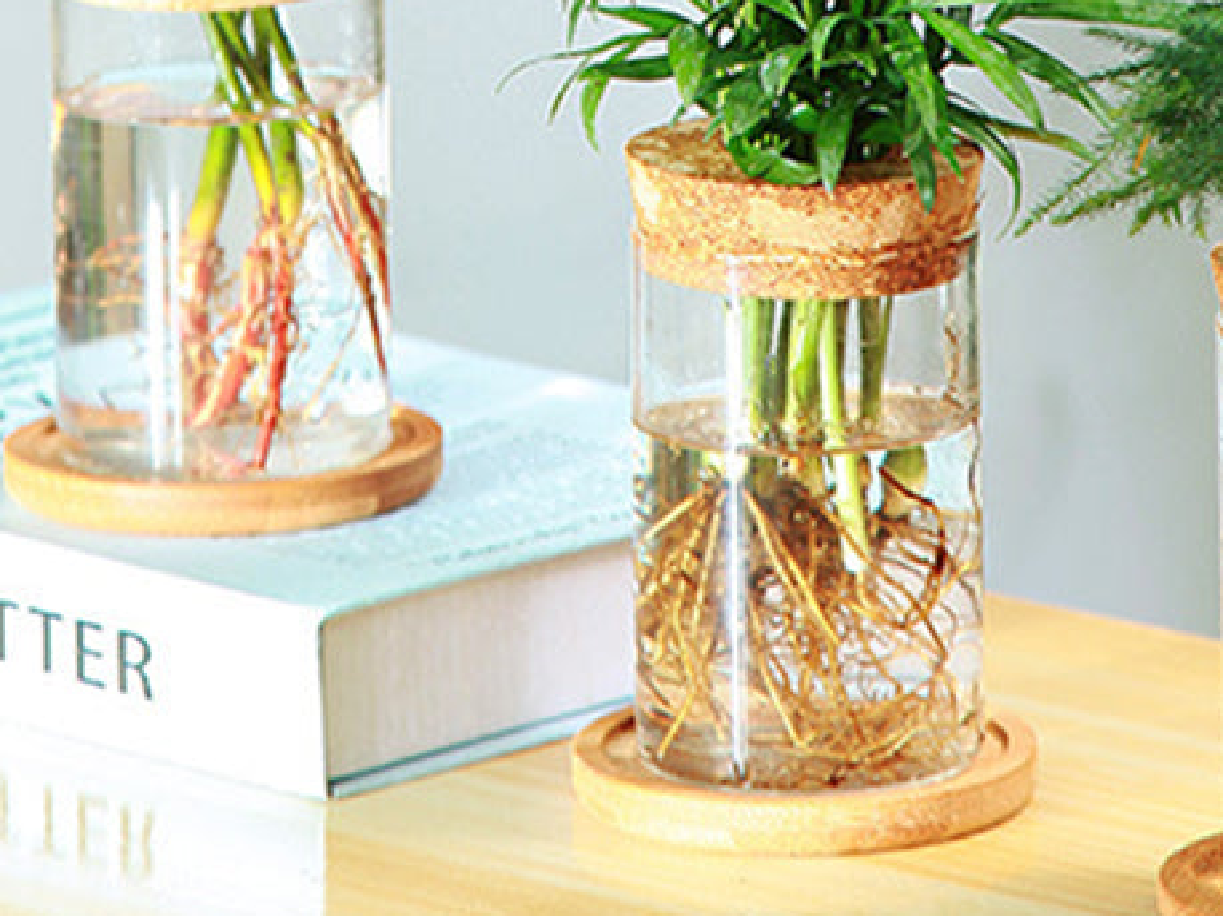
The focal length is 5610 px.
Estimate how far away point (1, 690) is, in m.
1.23
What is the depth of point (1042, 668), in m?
1.27
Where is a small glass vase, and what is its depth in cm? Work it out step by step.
Pixel: (805, 471)
Edge pixels: (794, 188), (821, 786)
Size in pixels = sqrt((821 - 794)**2 + (786 - 188)**2) = 599 px
Actual size ~ 12.1 cm
Distance from the camera = focal length * actual size / size in pixels = 5610 * 12.1 / 599 = 113.3 cm
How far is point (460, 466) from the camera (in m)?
1.28
